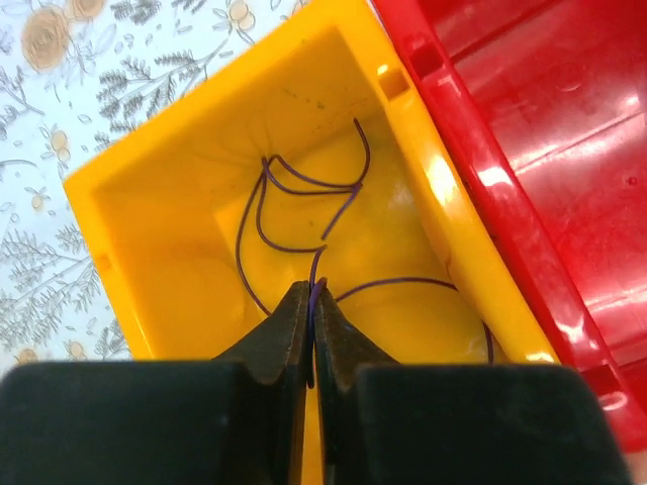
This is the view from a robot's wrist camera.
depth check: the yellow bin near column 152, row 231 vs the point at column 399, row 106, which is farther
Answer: The yellow bin near column 152, row 231
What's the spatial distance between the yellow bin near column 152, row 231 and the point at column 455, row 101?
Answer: 11.5 centimeters
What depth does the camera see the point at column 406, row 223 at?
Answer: 18.0 centimeters
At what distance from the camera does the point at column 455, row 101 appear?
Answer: 10.0 centimeters
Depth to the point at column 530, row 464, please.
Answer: 2.9 centimeters
